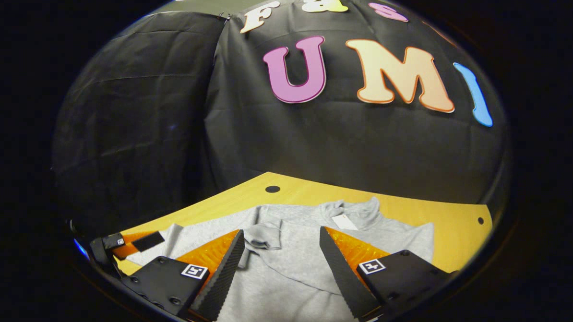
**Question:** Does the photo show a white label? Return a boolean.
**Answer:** True

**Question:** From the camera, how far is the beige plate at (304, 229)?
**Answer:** Can't see any beige plate

